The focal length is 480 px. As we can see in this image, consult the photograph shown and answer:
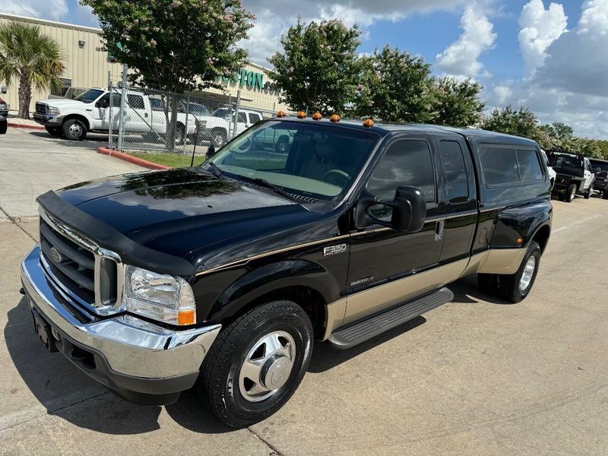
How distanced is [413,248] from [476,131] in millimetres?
1944

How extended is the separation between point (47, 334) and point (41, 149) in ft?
39.4

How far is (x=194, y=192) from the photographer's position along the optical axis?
328cm

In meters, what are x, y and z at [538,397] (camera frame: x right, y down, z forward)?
(1.78, 1.29, 3.66)

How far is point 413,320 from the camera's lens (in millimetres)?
4895

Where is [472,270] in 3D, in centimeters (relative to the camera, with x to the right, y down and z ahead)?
(173, 43, 496)

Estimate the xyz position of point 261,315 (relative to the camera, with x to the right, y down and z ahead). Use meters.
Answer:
(-0.24, 0.49, 2.73)

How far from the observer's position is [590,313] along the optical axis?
570 centimetres

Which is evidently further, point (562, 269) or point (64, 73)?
point (64, 73)

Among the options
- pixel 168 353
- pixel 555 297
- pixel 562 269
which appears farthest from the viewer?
pixel 562 269

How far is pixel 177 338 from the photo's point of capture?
2.41 m

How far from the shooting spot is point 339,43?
1541cm

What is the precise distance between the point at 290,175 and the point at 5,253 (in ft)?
11.6

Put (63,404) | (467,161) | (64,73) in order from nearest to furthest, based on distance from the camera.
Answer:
(63,404) < (467,161) < (64,73)

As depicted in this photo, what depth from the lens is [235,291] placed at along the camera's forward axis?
257 centimetres

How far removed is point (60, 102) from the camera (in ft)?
52.3

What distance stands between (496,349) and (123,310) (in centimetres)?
343

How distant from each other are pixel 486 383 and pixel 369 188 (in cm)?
183

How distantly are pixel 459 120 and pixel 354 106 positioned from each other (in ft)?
24.9

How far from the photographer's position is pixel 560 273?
7.39 meters

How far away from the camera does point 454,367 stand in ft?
13.2

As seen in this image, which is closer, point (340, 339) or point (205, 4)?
point (340, 339)
